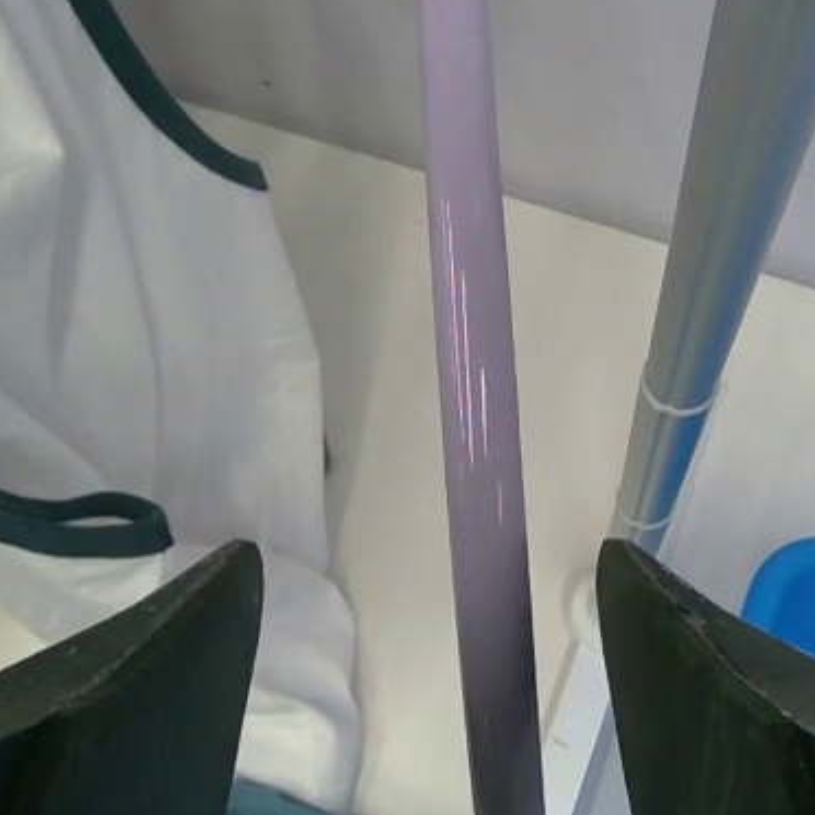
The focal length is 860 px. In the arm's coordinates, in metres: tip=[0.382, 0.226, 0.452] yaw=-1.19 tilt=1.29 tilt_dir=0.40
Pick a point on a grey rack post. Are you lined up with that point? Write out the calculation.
Grey rack post: at (745, 209)
Spot straight below the gripper: (462, 740)
Error right in the picture ≈ 0.056 m
Error up in the picture ≈ 0.057 m
Picture right, in the arm's axes = (cos(yaw), sin(yaw)) = (cos(-1.19), sin(-1.19)) = (0.372, -0.928)
Picture up, in the arm's axes = (-sin(yaw), cos(yaw)) = (0.928, 0.372)
Move = error right × picture right + error up × picture up = 0.056 × (0.372, -0.928) + 0.057 × (0.928, 0.372) = (0.074, -0.031) m
Goal = tip + move = (0.382, 0.226) + (0.074, -0.031) = (0.456, 0.195) m
Length of the move = √(0.074² + (-0.031)²) = 0.080 m
Lined up (within 0.02 m)? 0.080 ≥ 0.02, so no
